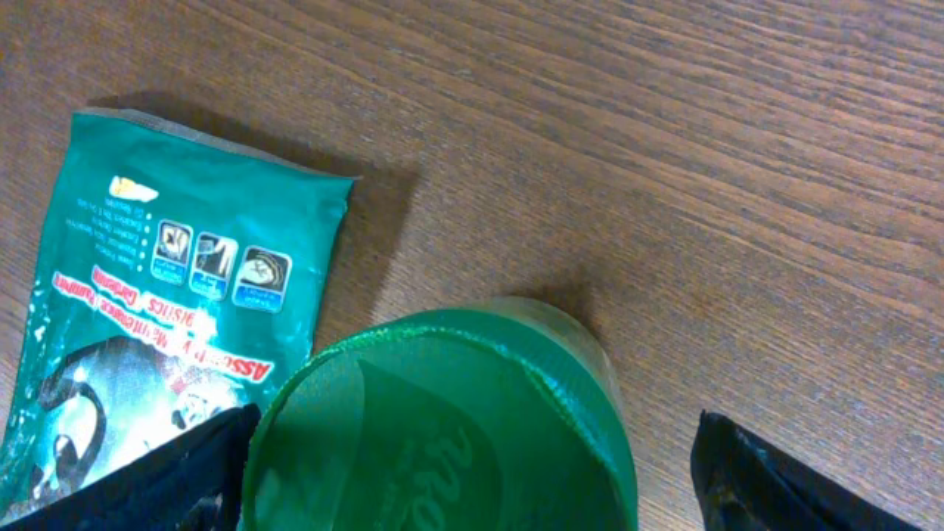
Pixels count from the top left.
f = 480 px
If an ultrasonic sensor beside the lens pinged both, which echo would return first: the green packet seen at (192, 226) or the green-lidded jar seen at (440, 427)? The green-lidded jar
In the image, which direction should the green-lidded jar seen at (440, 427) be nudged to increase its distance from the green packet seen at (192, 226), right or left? Right
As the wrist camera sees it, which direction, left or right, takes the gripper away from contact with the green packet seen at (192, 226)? Right
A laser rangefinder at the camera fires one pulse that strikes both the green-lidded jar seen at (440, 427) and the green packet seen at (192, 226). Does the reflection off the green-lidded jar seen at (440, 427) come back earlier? Yes
